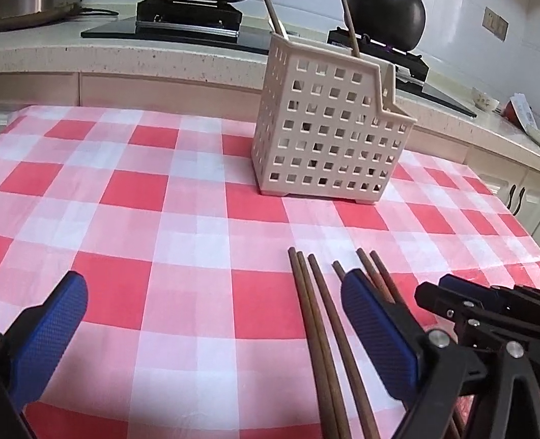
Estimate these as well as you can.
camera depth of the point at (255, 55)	415 millimetres
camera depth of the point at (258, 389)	159 millimetres
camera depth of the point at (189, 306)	190 millimetres
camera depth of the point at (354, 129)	276 millimetres
